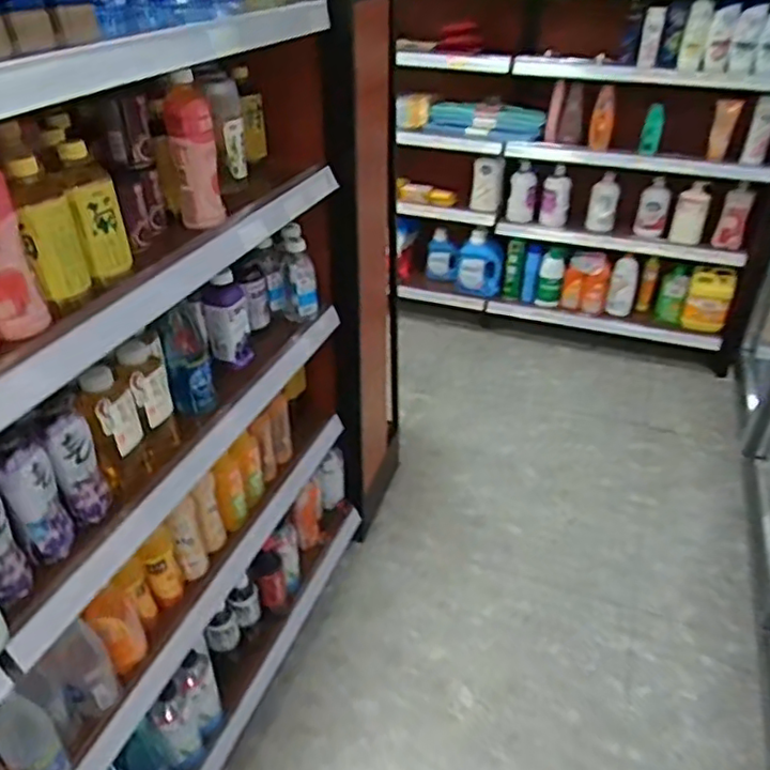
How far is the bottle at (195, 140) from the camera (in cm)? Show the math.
Endpoints: (180, 70), (208, 229)
Physical size ≈ 23.1 cm
Apparent size = √((208 − 180)² + (229 − 70)²) = 161 px
Focal length ≈ 660 px
Distance = focal length × physical size ÷ apparent size = 660 × 23.1 ÷ 161 = 94.7 cm
